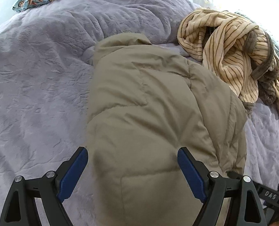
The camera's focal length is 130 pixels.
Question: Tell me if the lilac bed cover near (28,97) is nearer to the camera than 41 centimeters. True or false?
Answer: True

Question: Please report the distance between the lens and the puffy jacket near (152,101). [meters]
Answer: The depth is 0.129 meters.

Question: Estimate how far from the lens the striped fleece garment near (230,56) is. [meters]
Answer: The camera is 0.344 meters from the striped fleece garment near (230,56).

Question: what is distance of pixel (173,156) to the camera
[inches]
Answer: I'd estimate 4.4 inches.

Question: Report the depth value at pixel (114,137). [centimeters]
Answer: Roughly 11.5 centimeters from the viewpoint.

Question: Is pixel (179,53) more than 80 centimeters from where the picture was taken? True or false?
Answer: False

